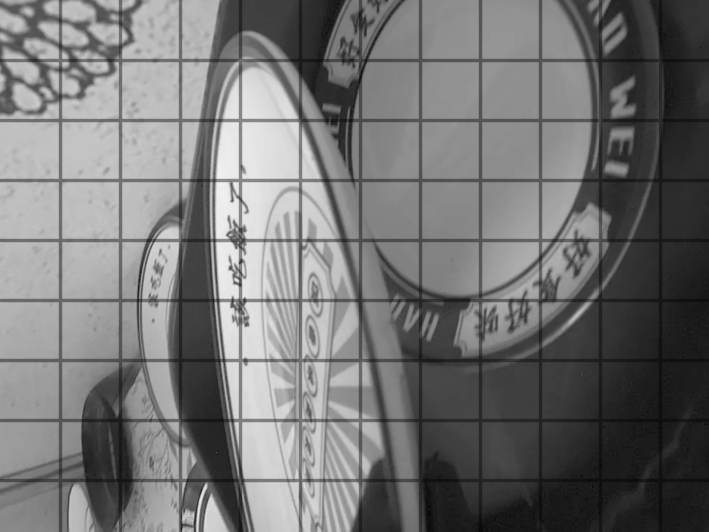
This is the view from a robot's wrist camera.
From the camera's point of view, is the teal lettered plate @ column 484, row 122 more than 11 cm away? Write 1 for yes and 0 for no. 1
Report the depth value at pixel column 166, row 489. 54.8 cm
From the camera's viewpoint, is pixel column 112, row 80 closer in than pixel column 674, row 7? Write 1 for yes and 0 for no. 0
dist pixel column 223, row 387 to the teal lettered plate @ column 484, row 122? 16.0 cm
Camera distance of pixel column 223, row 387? 24.1 cm
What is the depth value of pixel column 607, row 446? 17.4 cm
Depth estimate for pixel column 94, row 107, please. 34.9 cm
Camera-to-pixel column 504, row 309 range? 18.0 cm
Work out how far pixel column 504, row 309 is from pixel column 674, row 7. 11.1 cm
